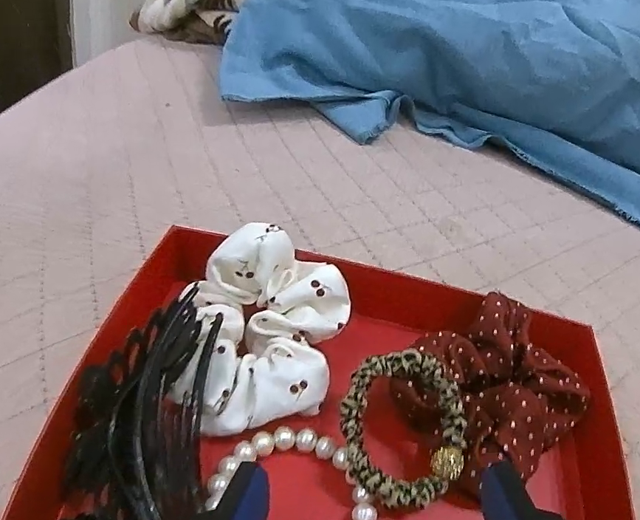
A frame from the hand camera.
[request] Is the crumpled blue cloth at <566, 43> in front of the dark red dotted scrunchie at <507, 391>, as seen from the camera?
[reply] No.
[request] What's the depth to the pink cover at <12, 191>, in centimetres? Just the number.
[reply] 32.5
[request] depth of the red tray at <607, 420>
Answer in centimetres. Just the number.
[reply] 17.2
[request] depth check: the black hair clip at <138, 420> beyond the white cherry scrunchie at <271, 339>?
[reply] No.
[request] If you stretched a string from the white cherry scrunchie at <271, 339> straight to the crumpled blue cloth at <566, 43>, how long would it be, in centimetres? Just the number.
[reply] 44.3
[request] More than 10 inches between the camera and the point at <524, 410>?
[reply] No.
